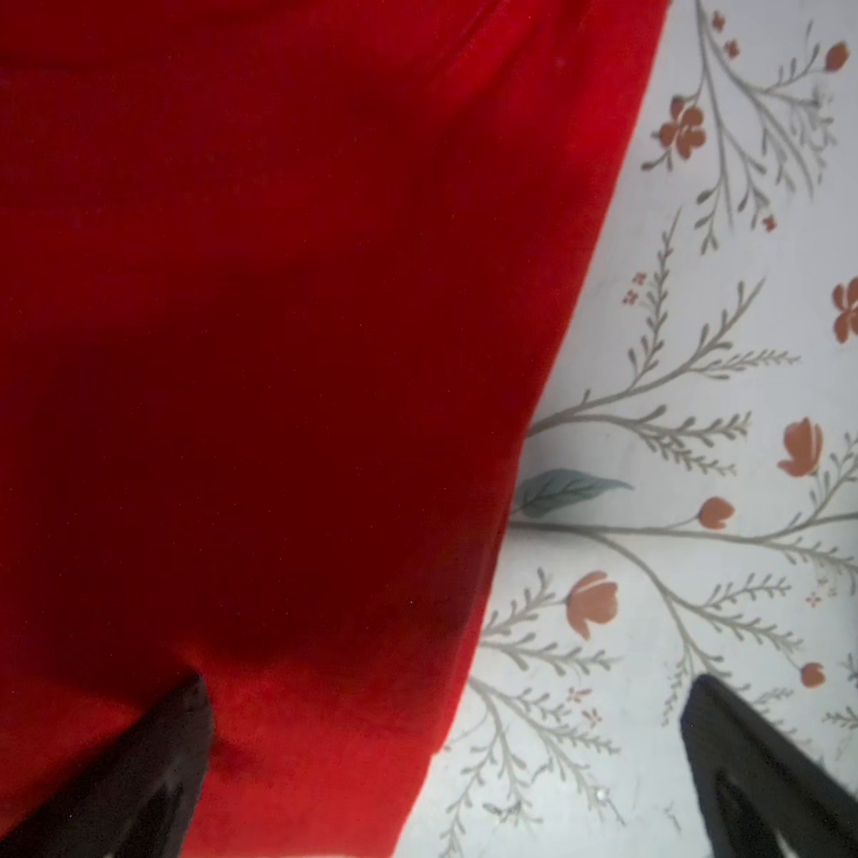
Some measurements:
Prompt: What's the left/right, up/down, in/out move that gets the jaws onto the red cloth located at (131, 372) in centimetres? Round it. Just the number. Use signs: + is right and down and forward.
Response: (-5, -6, 1)

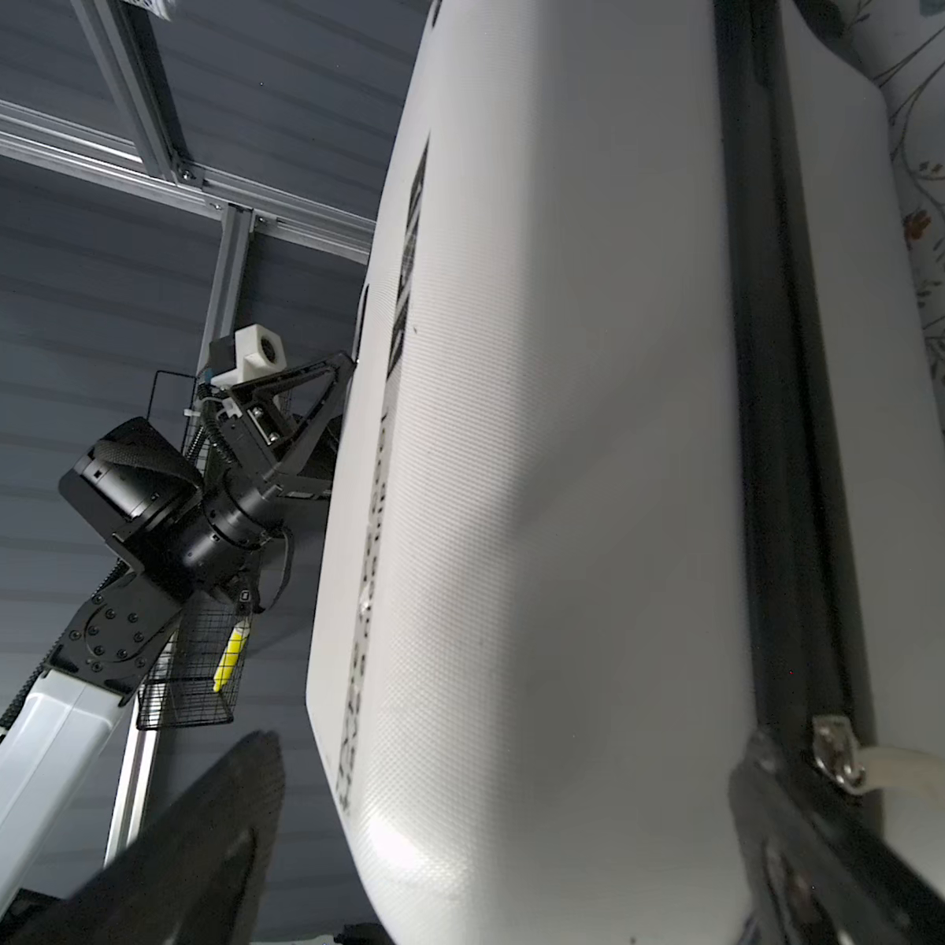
Prompt: What's the left/right, up/down, in/out move that gets the jaws onto the shell located at (557, 491) in centimetres? Round it. Just the number. Use signs: + is right and down and forward.
Response: (1, -3, 4)

